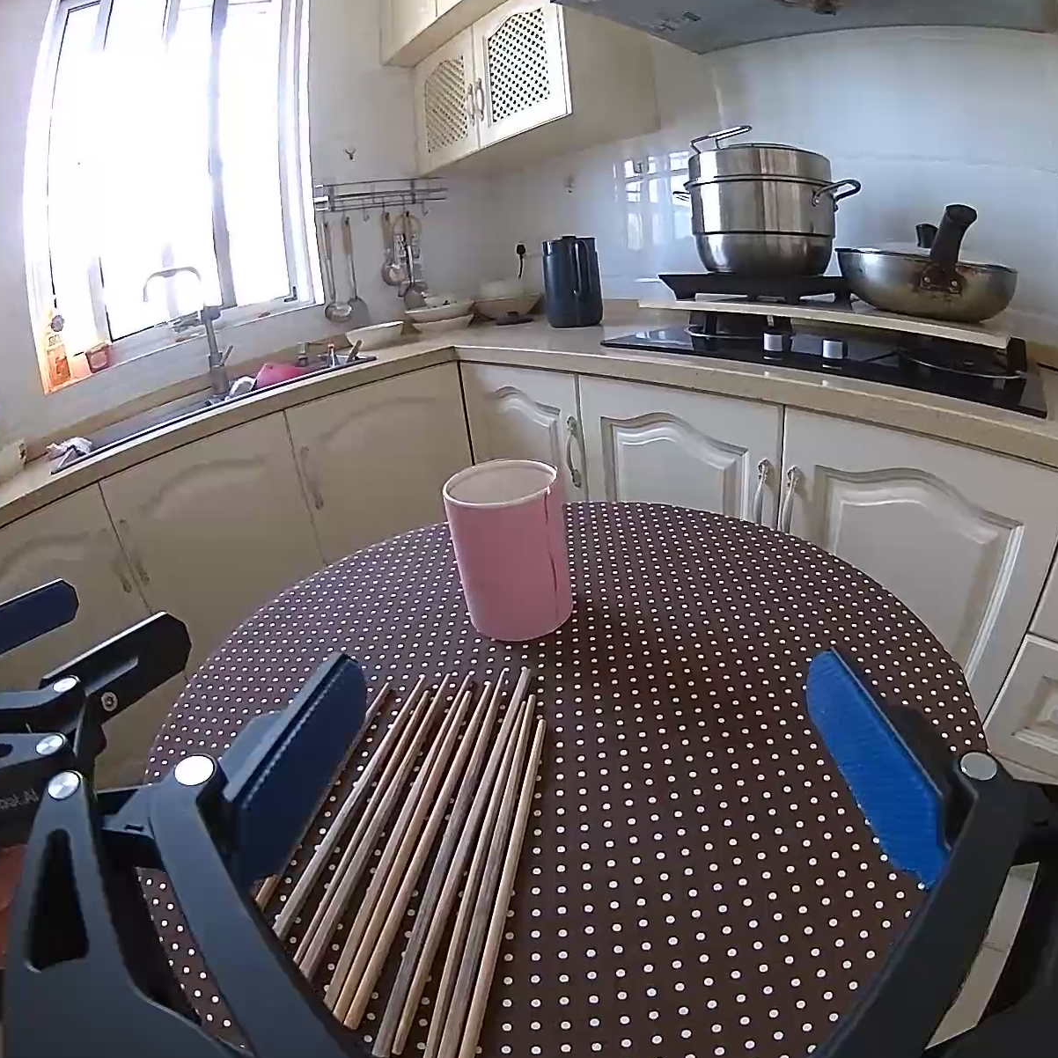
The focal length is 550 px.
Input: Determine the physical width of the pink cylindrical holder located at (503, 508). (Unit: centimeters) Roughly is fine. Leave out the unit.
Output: 8
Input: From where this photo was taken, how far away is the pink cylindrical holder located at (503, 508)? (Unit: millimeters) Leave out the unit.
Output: 345
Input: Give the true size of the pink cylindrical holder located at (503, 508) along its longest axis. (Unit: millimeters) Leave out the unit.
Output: 136
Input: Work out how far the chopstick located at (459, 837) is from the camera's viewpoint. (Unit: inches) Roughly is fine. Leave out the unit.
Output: 9
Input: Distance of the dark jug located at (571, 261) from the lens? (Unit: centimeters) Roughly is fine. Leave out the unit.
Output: 125
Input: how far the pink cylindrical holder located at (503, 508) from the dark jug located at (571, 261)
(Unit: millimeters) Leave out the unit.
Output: 1079
